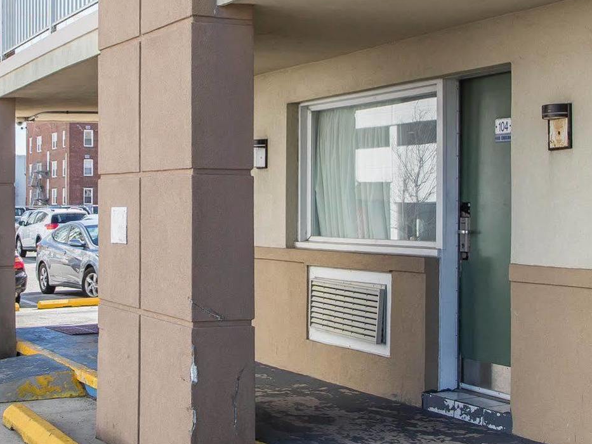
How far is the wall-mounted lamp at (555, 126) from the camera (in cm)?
693.4
